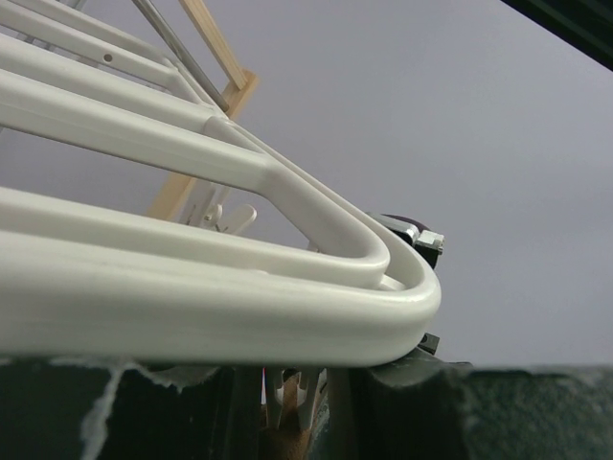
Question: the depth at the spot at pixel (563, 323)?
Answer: Roughly 60.8 centimeters

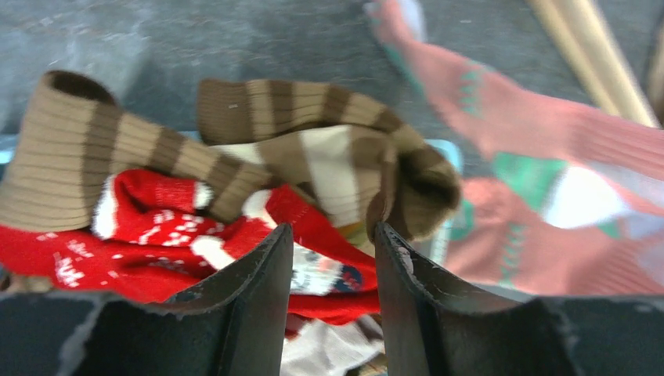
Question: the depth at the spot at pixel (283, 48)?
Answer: Roughly 24.4 centimeters

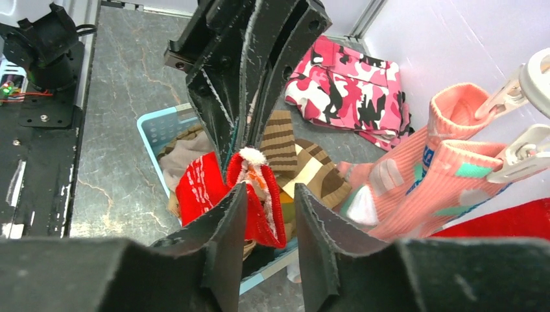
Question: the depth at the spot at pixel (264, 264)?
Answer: Roughly 42.7 centimeters

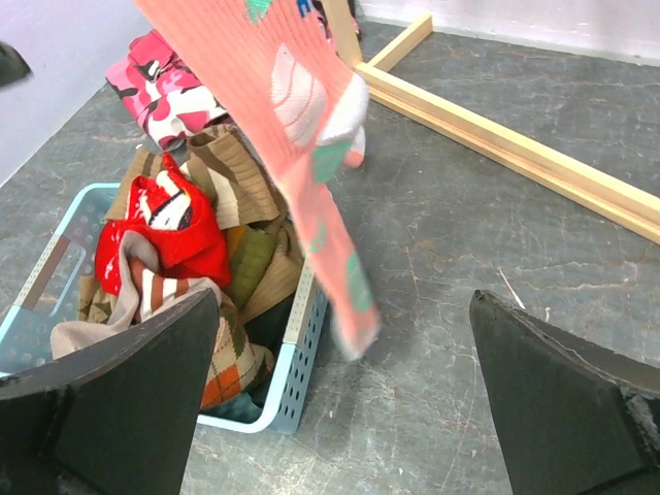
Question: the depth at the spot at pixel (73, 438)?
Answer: Roughly 7.3 centimeters

